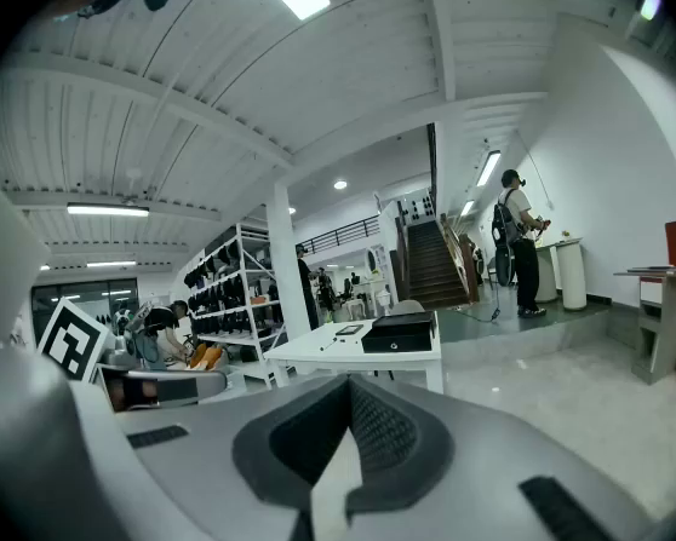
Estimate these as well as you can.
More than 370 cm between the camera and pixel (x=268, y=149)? No.
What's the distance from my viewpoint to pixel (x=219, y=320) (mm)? 2363 mm.
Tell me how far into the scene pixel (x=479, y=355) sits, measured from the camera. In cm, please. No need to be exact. 141 cm.
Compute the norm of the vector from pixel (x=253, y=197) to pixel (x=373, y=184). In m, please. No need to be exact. 6.09 m.
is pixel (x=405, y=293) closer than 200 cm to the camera No.
